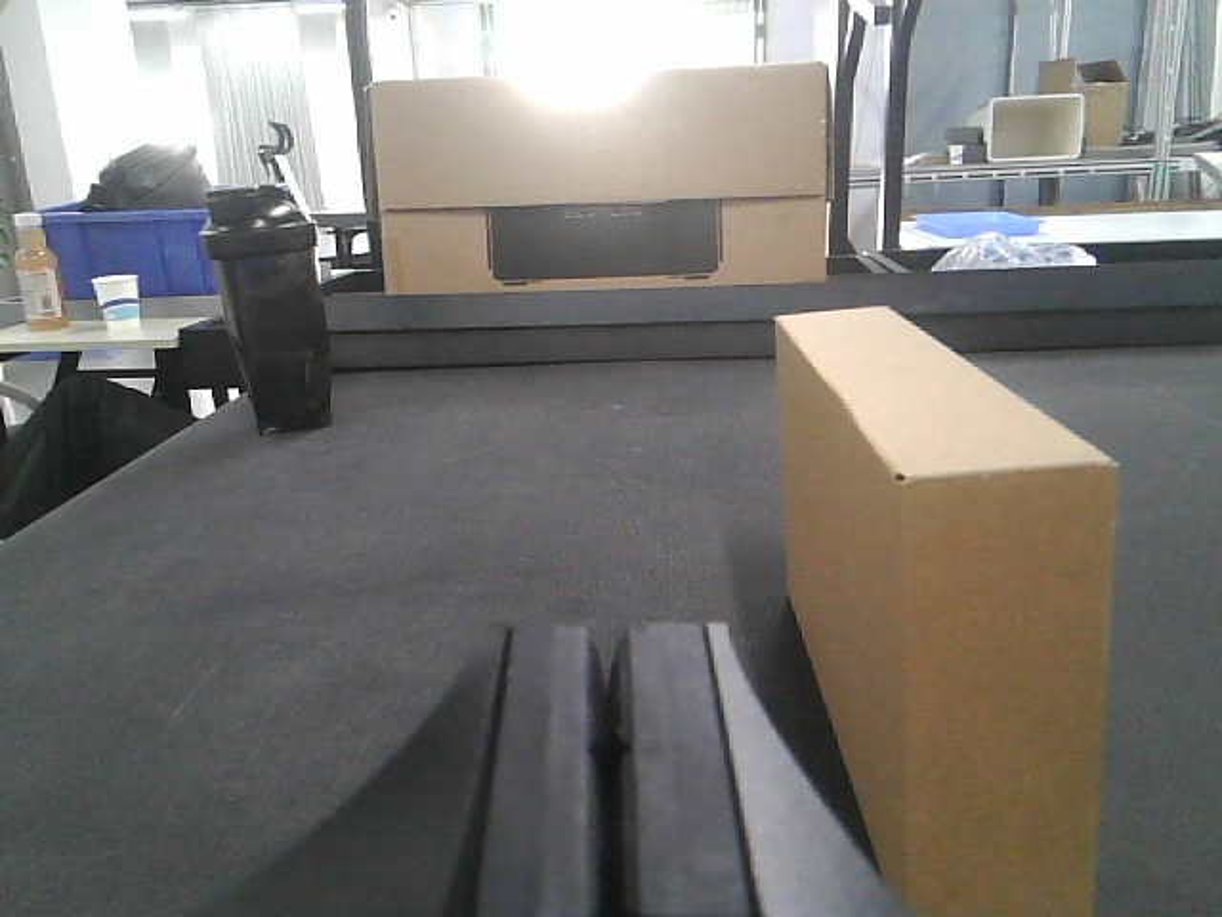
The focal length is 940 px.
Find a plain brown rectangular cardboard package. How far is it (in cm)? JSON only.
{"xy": [946, 612], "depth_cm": 24.2}
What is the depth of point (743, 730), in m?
0.087
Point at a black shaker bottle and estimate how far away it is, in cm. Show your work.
Pixel: (270, 308)
Edges: (246, 186), (311, 428)
Size in the image = √((311 - 246)² + (428 - 186)²) = 251 px
Physical size ≈ 20.5 cm
Distance = focal length · physical size / size in the image = 940 · 20.5 / 251 = 76.8 cm
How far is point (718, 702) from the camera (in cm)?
9.1
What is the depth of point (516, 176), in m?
0.970
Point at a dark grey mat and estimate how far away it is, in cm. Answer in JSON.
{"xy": [289, 612], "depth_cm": 49.5}
